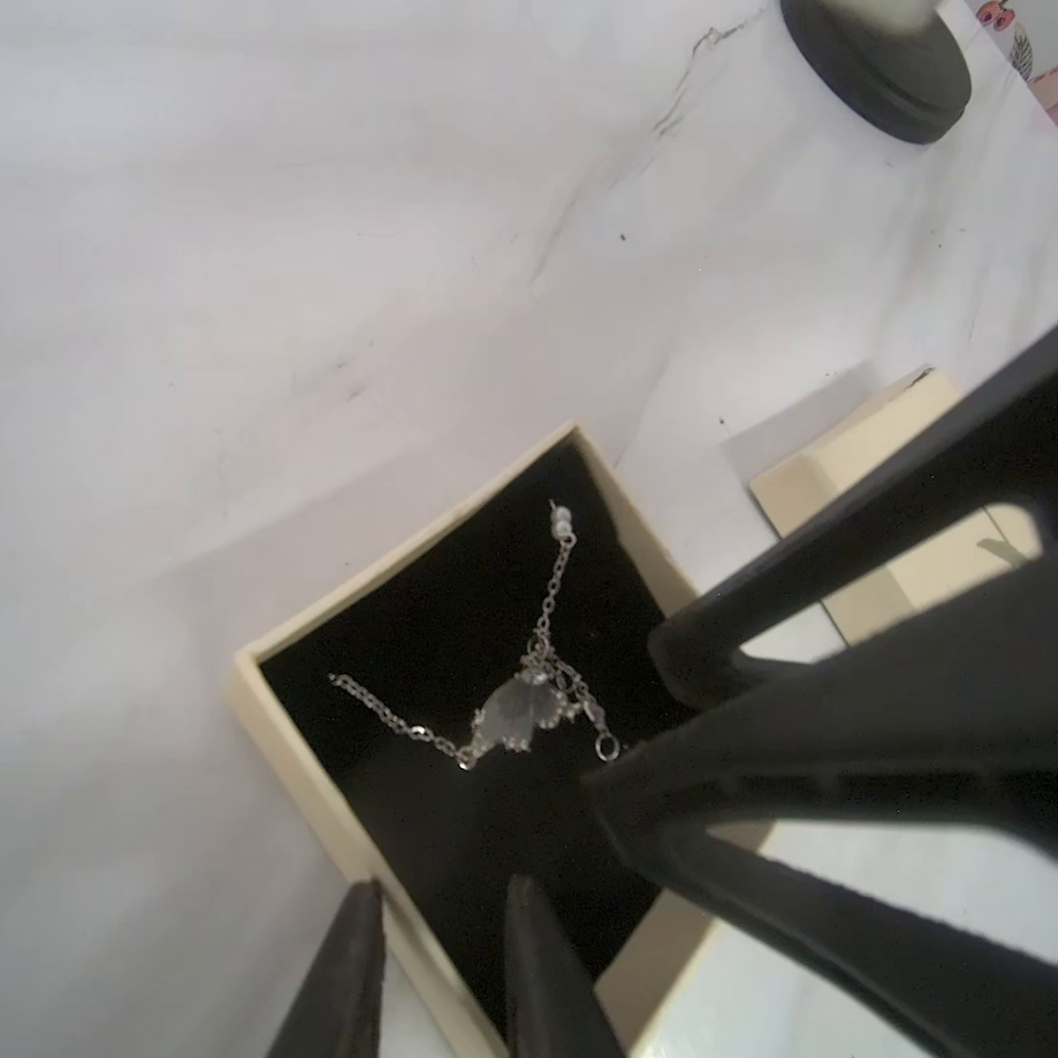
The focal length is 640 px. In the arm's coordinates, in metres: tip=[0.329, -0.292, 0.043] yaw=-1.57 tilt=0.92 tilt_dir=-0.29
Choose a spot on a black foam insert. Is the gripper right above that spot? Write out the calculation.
Black foam insert: at (429, 639)
Spot straight below the gripper: (427, 911)
Offset right in the picture ≈ 0.000 m
Offset up in the picture ≈ 0.043 m
Picture right, in the arm's axes = (cos(yaw), sin(yaw)) = (cos(-1.57), sin(-1.57)) = (0.001, -1.000)
Picture up, in the arm's axes = (-sin(yaw), cos(yaw)) = (1.000, 0.001)
Move = offset right × picture right + offset up × picture up = 0.000 × (0.001, -1.000) + 0.043 × (1.000, 0.001) = (0.043, 0.000) m
New position = tip + move = (0.329, -0.292) + (0.043, 0.000) = (0.372, -0.292) m
Length of the move = √(0.043² + 0.000²) = 0.043 m
Lined up (within 0.02 m)? 0.043 ≥ 0.02, so no
